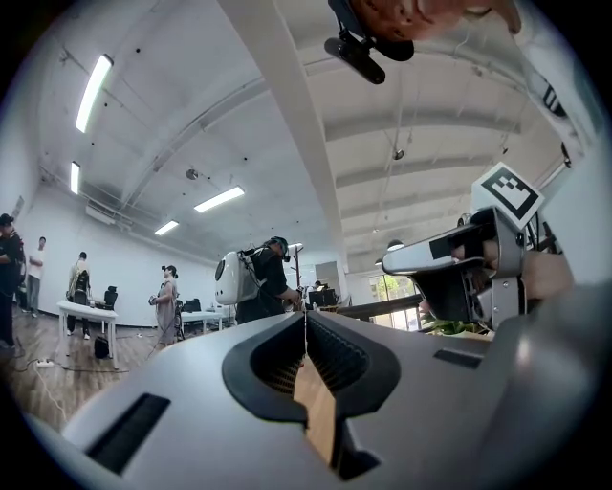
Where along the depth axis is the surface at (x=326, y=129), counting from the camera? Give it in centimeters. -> 225.4 centimeters from the camera.
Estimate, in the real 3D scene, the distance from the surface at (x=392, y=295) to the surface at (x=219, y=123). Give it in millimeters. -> Around 8094 millimeters, point to point.
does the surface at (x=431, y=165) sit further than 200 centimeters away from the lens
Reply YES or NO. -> YES
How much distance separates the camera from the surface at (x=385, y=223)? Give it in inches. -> Its depth is about 221.9 inches.
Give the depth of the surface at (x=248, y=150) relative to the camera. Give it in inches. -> The depth is 95.9 inches.
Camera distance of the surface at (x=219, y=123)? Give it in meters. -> The surface at (x=219, y=123) sits about 1.794 meters away.
